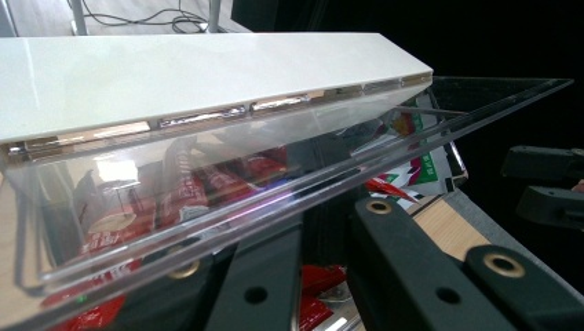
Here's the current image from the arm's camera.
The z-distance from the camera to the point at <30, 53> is 120 millimeters.
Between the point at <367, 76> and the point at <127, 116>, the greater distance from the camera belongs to the point at <367, 76>.
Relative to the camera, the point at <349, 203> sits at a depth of 81 millimeters.
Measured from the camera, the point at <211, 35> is 172 millimeters away.
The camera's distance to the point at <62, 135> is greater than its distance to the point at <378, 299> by 28 millimeters.
